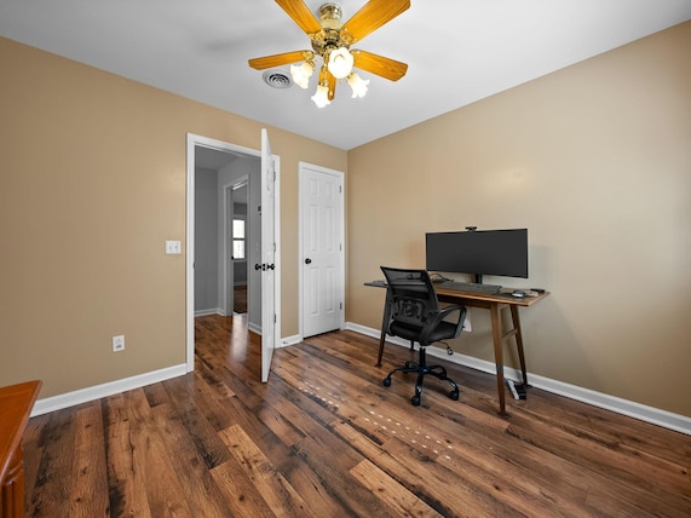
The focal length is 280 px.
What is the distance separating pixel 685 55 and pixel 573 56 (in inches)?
22.5

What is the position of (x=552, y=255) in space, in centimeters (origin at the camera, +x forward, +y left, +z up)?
(231, -162, 2)

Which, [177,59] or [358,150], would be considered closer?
[177,59]

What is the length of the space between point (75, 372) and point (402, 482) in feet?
7.62

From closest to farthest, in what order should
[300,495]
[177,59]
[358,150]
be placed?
[300,495]
[177,59]
[358,150]

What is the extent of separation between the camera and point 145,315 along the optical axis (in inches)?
88.7

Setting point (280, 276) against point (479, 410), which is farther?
point (280, 276)

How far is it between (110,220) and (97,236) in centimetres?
15

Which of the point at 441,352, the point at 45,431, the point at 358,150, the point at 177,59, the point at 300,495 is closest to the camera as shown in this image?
the point at 300,495

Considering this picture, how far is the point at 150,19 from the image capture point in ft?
5.41

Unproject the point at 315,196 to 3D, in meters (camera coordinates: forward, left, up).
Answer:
(3.54, 0.40, 0.79)

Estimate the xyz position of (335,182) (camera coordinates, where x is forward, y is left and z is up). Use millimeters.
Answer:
(3782, 150, 1039)

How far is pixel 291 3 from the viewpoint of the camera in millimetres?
1312

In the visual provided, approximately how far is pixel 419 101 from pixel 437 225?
1.21m

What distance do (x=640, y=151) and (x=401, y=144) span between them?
196cm

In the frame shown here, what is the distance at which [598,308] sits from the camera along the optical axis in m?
2.13

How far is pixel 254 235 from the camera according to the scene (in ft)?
12.3

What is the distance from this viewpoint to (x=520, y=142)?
246cm

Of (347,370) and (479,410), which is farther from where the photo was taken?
(347,370)

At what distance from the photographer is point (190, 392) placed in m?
2.13

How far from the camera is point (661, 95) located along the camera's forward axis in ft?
6.31

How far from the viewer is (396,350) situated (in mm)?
3152

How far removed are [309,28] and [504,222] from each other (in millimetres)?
2112
